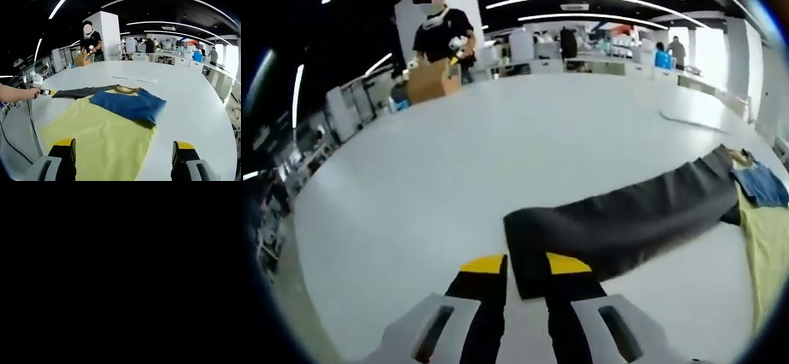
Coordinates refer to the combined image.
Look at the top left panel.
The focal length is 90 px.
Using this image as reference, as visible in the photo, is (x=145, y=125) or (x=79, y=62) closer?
(x=145, y=125)

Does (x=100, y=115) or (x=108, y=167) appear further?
(x=100, y=115)

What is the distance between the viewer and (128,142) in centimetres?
18.3

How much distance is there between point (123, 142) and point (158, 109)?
6.18 inches

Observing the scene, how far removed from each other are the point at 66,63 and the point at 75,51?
1.080 metres

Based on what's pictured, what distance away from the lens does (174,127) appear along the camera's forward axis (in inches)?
7.81

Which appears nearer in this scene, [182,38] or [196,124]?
[196,124]

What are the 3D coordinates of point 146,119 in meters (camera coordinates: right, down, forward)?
(0.069, 0.079, 0.220)

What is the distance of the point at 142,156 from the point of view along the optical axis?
0.464 ft

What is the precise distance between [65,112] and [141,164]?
336mm

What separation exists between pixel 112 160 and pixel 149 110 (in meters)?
0.182

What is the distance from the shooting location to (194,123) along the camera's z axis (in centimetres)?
18.8

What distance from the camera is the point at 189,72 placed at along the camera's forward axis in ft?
2.033

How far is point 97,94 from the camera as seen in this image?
0.369 metres

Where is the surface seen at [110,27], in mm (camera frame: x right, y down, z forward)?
(-388, -2329, 2570)

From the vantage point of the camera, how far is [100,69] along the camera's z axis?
34.31 inches

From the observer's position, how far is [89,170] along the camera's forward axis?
121mm
